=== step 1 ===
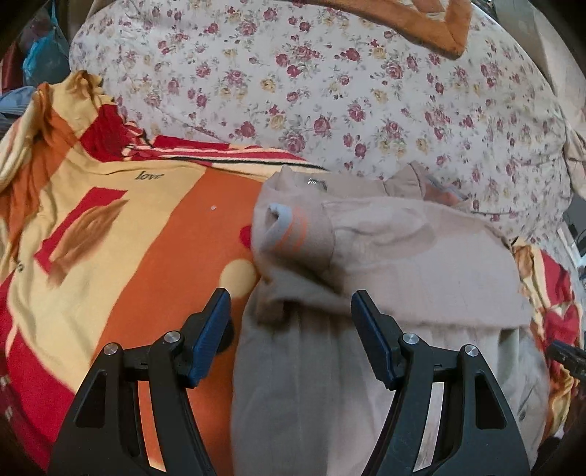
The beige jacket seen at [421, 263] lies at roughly 19.5 centimetres from the camera.
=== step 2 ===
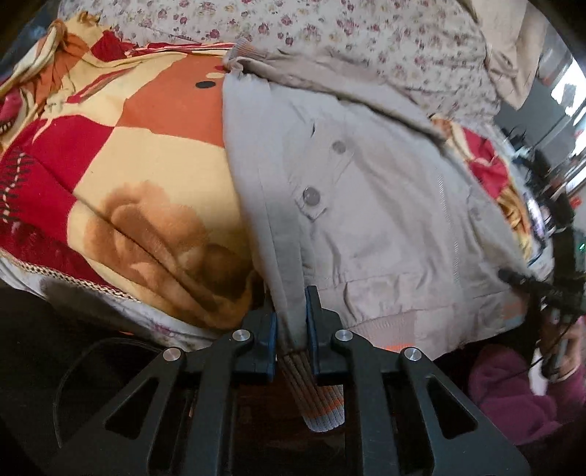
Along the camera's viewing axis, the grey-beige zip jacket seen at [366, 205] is 19.2 centimetres out.
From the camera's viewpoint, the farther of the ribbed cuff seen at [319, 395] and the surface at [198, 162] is the surface at [198, 162].
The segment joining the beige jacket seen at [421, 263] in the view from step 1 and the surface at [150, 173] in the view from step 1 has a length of 36.4 centimetres.
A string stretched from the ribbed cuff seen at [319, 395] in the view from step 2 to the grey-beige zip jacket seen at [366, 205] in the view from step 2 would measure 15.7 centimetres.
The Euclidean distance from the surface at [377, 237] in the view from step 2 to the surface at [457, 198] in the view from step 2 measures 18.9 centimetres.
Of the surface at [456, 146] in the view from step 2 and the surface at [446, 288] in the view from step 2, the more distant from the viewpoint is the surface at [456, 146] in the view from step 2.
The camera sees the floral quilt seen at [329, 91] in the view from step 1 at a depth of 28.4 centimetres.
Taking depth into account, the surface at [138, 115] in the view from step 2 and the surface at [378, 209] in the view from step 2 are 26.5 centimetres apart.
